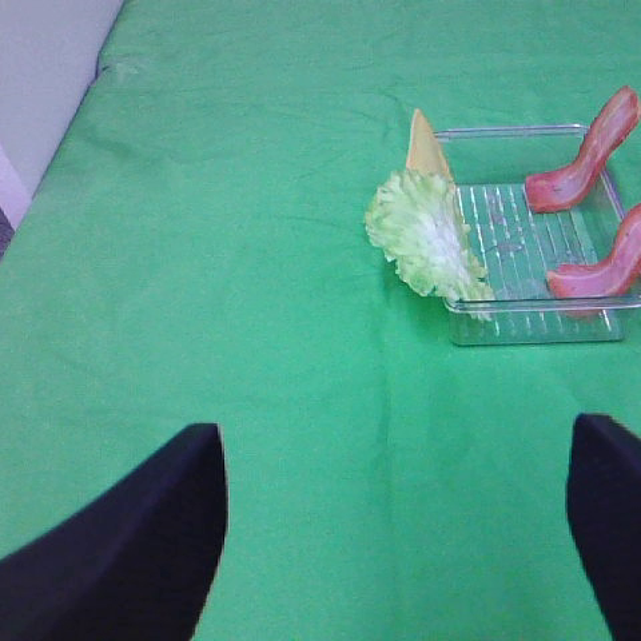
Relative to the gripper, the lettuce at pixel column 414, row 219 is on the right.
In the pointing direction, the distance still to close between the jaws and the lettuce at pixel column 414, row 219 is 32.8 cm.
